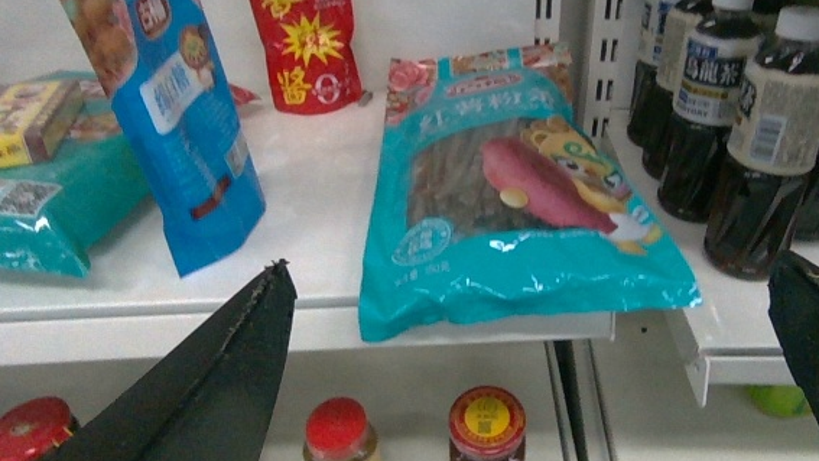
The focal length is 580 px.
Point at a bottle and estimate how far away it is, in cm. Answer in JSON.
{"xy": [790, 78], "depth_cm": 38.3}
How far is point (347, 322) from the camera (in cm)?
36.7
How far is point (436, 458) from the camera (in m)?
0.606
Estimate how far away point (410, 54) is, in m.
0.651
